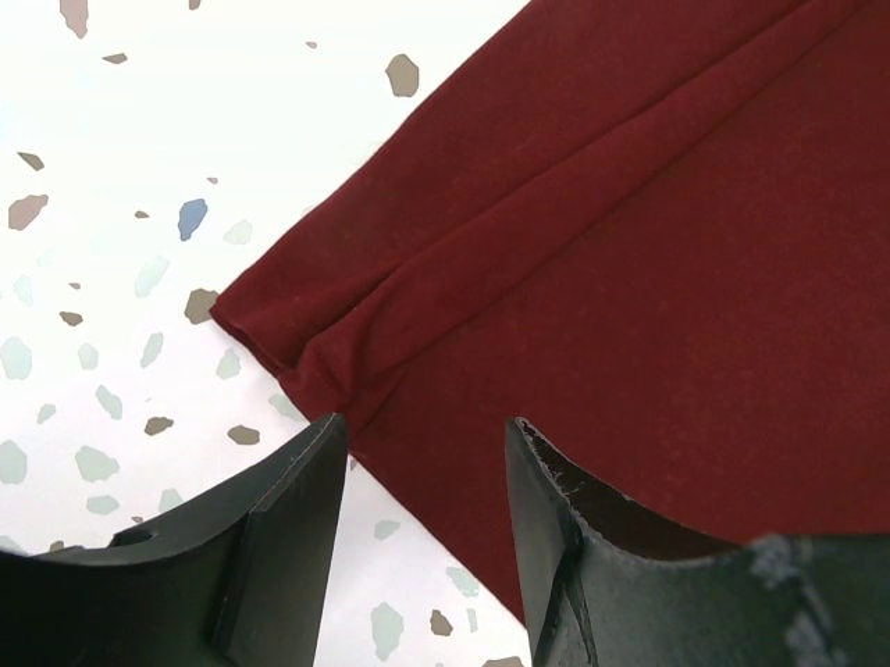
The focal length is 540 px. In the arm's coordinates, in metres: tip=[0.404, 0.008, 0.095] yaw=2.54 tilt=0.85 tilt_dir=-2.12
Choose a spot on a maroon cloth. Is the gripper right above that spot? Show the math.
Maroon cloth: at (616, 242)
Spot straight below the gripper: (442, 397)
Error right in the image ~ 0.073 m
Error up in the image ~ 0.066 m
Image right, in the arm's axes = (cos(yaw), sin(yaw)) = (cos(2.54), sin(2.54)) = (-0.824, 0.566)
Image up, in the arm's axes = (-sin(yaw), cos(yaw)) = (-0.566, -0.824)
Move = error right * image right + error up * image up = 0.073 * (-0.824, 0.566) + 0.066 * (-0.566, -0.824) = (-0.098, -0.013) m
Goal = tip + move = (0.404, 0.008) + (-0.098, -0.013) = (0.306, -0.005) m
Distance to move = sqrt((-0.098)**2 + (-0.013)**2) = 0.099 m
Lined up (within 0.02 m)? 0.099 >= 0.02, so no
